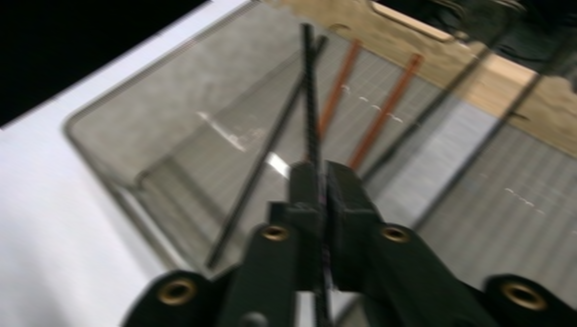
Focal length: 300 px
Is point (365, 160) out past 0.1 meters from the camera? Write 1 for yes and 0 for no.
1
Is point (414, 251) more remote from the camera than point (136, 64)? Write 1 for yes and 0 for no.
0
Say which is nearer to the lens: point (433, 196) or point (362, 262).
Point (362, 262).
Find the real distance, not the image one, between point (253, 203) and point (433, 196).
0.129 meters.
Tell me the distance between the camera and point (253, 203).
0.219 meters.
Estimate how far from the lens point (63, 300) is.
0.198 meters.
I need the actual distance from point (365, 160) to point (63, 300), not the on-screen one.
0.234 meters.
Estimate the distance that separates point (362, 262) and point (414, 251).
0.016 meters.
